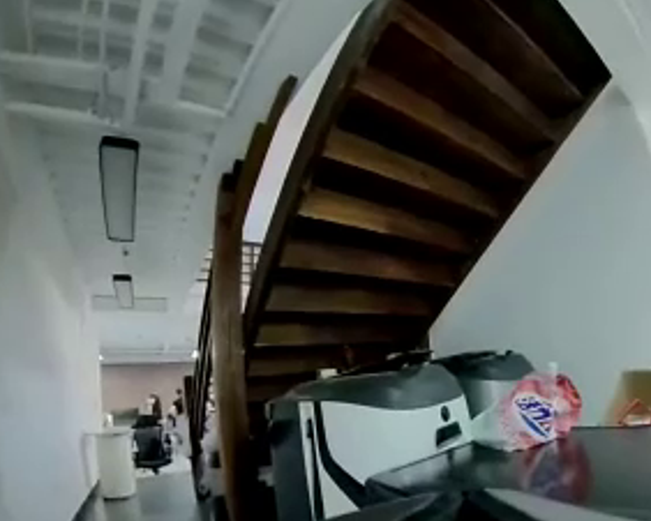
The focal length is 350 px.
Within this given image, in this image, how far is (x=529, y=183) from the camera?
69.91 inches

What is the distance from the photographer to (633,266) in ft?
4.169

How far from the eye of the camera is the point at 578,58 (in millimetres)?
1432

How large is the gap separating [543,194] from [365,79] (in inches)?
47.27

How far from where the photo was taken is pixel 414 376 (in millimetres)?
1011

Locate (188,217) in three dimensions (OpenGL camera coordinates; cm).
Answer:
(-119.1, 37.9, -319.0)

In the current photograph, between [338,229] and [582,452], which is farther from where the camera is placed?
[338,229]

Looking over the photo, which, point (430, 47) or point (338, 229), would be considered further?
point (338, 229)

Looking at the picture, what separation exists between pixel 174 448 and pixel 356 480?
5.472 m

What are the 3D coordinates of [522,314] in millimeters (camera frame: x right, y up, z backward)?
(1113, -293, -1759)

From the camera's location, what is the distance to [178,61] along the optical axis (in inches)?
57.25

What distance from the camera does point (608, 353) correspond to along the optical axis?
130.7cm

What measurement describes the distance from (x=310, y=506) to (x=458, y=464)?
61.3 cm

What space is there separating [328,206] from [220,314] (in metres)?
0.880

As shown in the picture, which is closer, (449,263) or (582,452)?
(582,452)

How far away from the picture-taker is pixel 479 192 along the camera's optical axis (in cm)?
185.9

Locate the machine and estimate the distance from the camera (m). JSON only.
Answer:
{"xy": [640, 471], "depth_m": 0.314}

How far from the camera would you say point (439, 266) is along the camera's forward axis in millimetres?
2188
